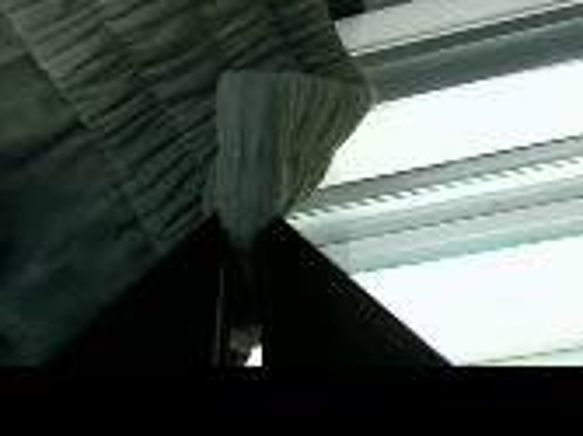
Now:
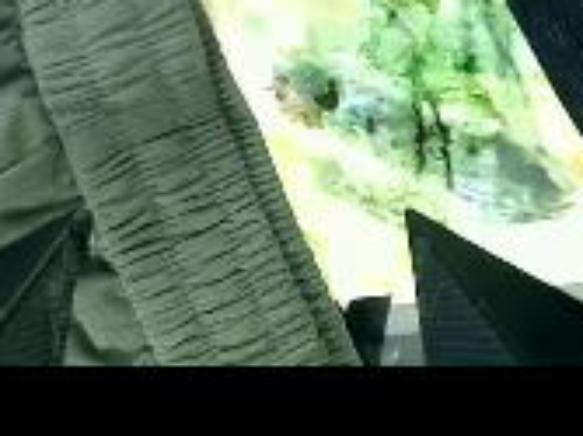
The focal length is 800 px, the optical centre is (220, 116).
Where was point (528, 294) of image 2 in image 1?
on the gripper
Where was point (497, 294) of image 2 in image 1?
on the gripper
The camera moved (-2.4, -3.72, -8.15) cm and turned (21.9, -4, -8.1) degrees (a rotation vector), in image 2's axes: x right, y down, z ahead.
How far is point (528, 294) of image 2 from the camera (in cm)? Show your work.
Match in image 1: it moves with the camera, so can't triangulate
Estimated depth ≈ 14.6 cm
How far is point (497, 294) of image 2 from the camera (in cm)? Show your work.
Match in image 1: it moves with the camera, so can't triangulate
Estimated depth ≈ 14.6 cm
